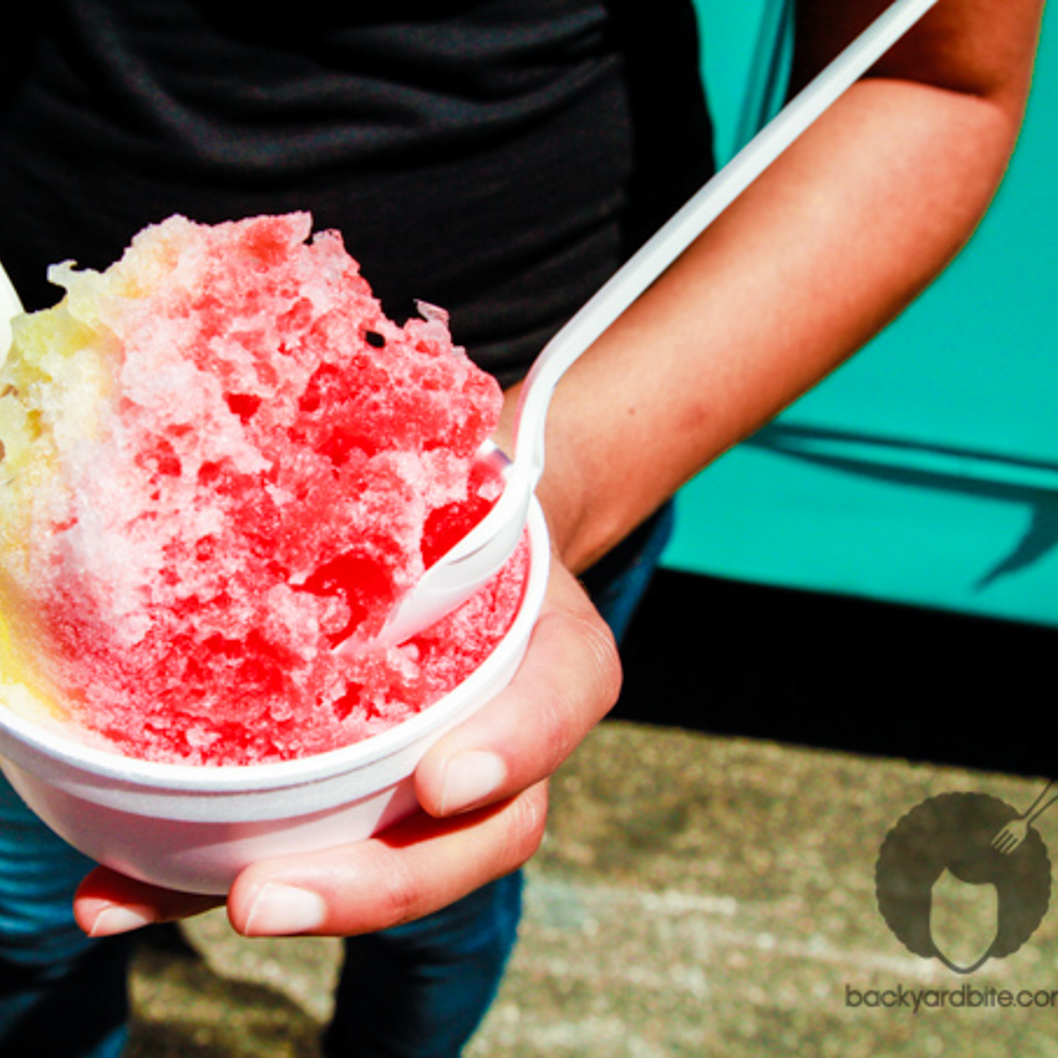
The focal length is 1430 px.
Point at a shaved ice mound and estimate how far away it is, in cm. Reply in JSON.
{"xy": [227, 500], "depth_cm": 25.5}
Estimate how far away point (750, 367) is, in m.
0.375
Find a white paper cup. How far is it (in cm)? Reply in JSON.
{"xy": [181, 795], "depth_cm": 24.3}
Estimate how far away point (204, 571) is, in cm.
25.3
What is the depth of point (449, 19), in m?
0.345
